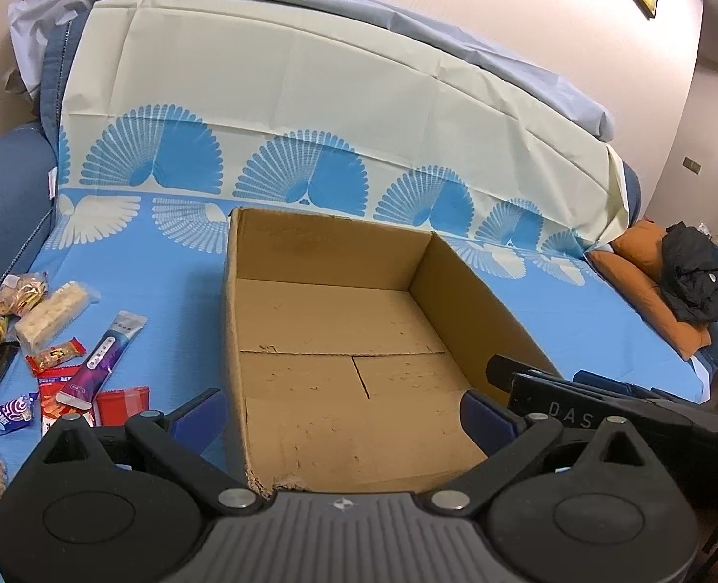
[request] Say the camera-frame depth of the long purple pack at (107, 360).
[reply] Close to 29.9cm.
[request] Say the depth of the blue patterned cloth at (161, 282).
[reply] Close to 44.4cm.
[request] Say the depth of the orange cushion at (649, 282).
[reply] Close to 92.9cm.
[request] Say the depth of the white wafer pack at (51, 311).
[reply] Close to 29.9cm.
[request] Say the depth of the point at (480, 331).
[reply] Close to 41.5cm.
